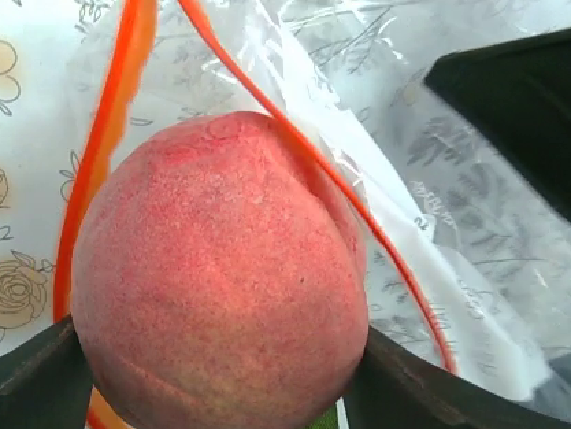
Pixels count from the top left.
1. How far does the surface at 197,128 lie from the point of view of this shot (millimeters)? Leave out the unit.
119
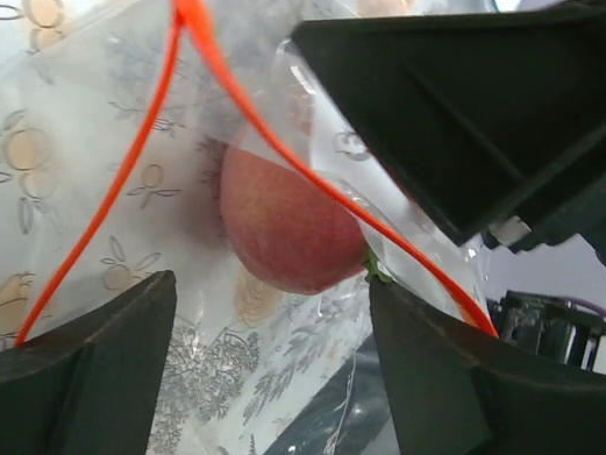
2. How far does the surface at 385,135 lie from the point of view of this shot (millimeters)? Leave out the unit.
134
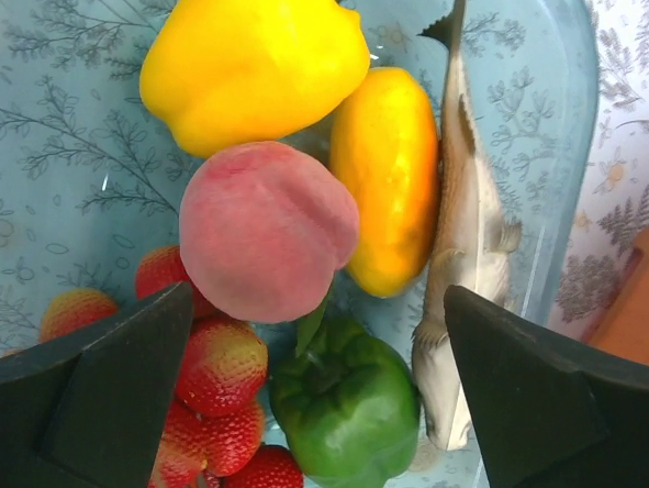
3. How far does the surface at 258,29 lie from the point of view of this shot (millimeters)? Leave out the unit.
149
